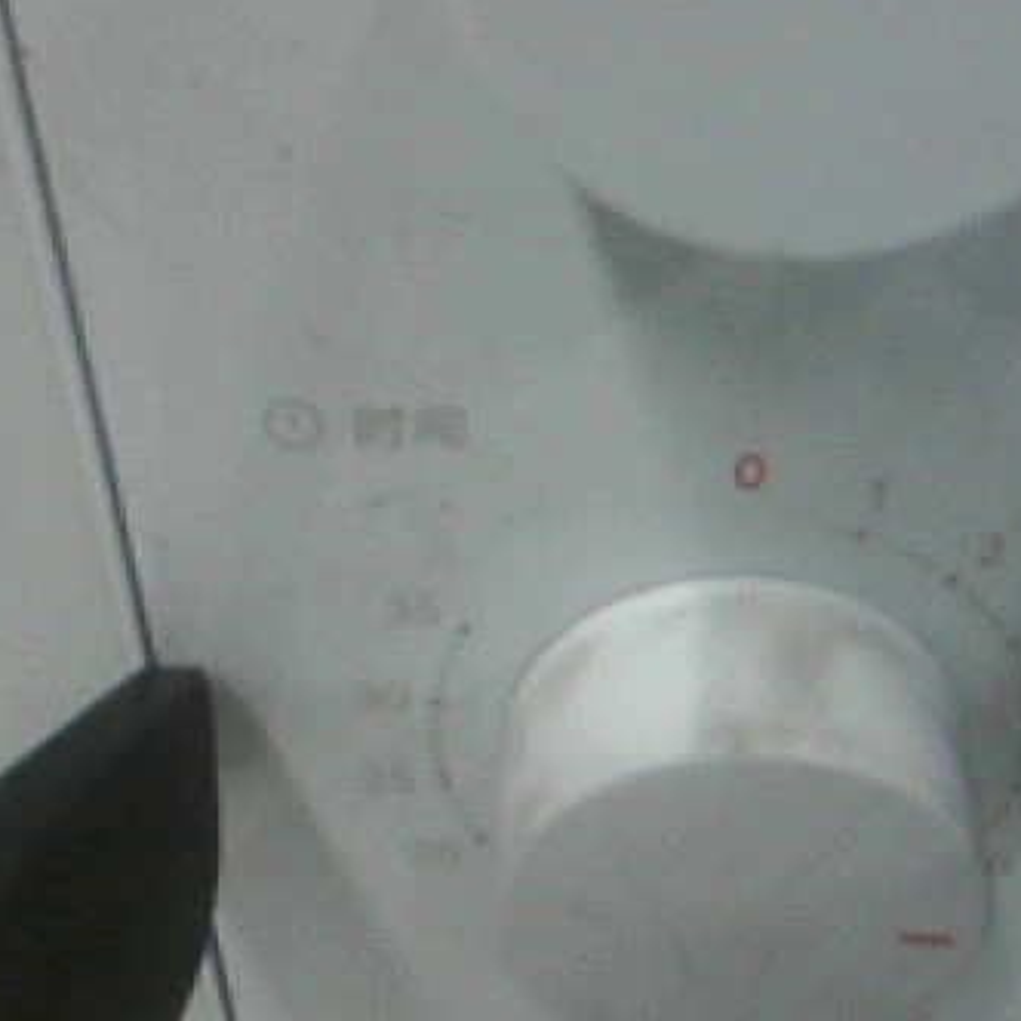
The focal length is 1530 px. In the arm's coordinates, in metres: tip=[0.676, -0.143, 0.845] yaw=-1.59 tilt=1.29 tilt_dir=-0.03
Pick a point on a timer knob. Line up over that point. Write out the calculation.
Timer knob: at (724, 807)
Where the gripper would land: (662, 775)
Gap right in the image ≈ 0.003 m
Gap up in the image ≈ -0.011 m
Image right, in the arm's axes = (cos(yaw), sin(yaw)) = (cos(-1.59), sin(-1.59)) = (-0.019, -1.000)
Image up, in the arm's axes = (-sin(yaw), cos(yaw)) = (1.000, -0.019)
Move = gap right * image right + gap up * image up = 0.003 * (-0.019, -1.000) + (-0.011) * (1.000, -0.019) = (-0.011, -0.003) m
Target = tip + move = (0.676, -0.143) + (-0.011, -0.003) = (0.665, -0.146) m
Distance to move = sqrt((-0.011)^2 + (-0.003)^2) = 0.011 m
Lined up before moving (within 0.02 m)? 0.011 < 0.02, so yes
